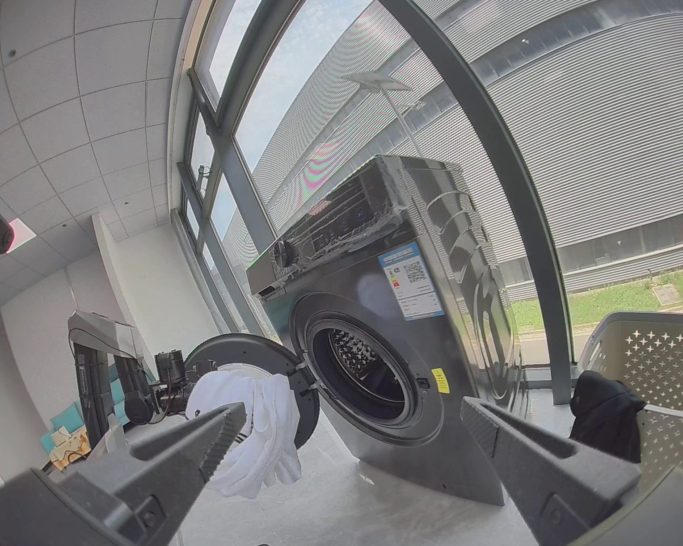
Prompt: Find the distance between the surface at 184,267 and the camera. I need it in cm.
Response: It's roughly 388.7 cm from the lens.

Prompt: For the log: distance between the grey machine at pixel 389,321 and the surface at 317,328 (cm)?
Response: Estimated: 23.1 cm.

Prompt: What distance is the surface at 288,213 from the camera at (cm)?
Response: It's roughly 144.2 cm from the lens.

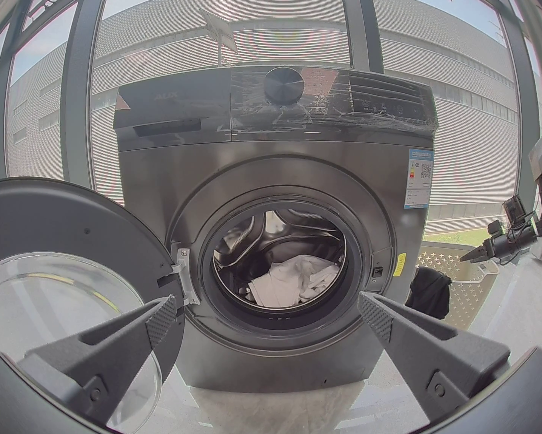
Prompt: Find the distance between the drum at pixel 282,264 and the camera. I need it in cm.
Response: It's roughly 64.4 cm from the lens.

Prompt: For the log: distance between the surface at 100,283 and the drum at pixel 282,264 (cm)?
Response: Estimated: 51.3 cm.

Prompt: What distance is the surface at 422,203 from the camera at (cm)?
Response: It's roughly 32.9 cm from the lens.

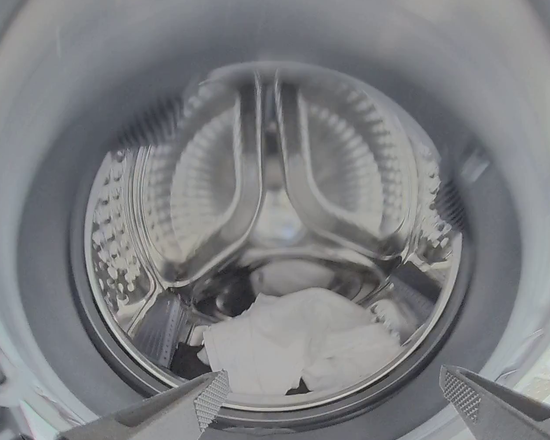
Prompt: Find the distance between the surface at 341,255 and the camera. I need it in cm.
Response: It's roughly 40.0 cm from the lens.

Prompt: For the log: distance between the crumpled white garment at pixel 294,349 and the surface at 281,282 (cm)?
Response: Estimated: 13.8 cm.

Prompt: What distance is the crumpled white garment at pixel 294,349 from the camera at (cm)?
Response: It's roughly 30.1 cm from the lens.

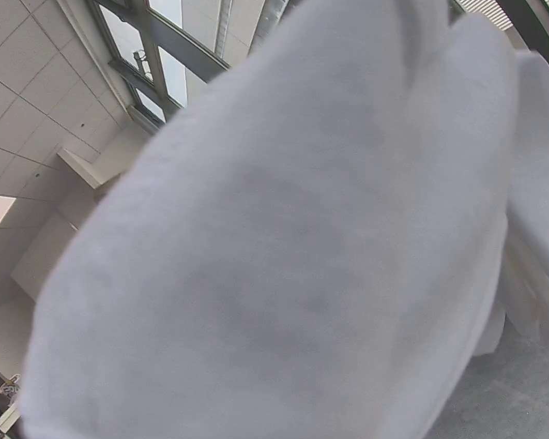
Prompt: Find the distance between the surface at 169,40 and the camera. I need it in cm.
Response: It's roughly 161.8 cm from the lens.

Prompt: For the log: distance between the surface at 169,40 and the surface at 60,135 (cm)?
Response: Estimated: 273.2 cm.

Prompt: What distance is the surface at 119,151 from the camera at (cm)?
Response: It's roughly 428.0 cm from the lens.

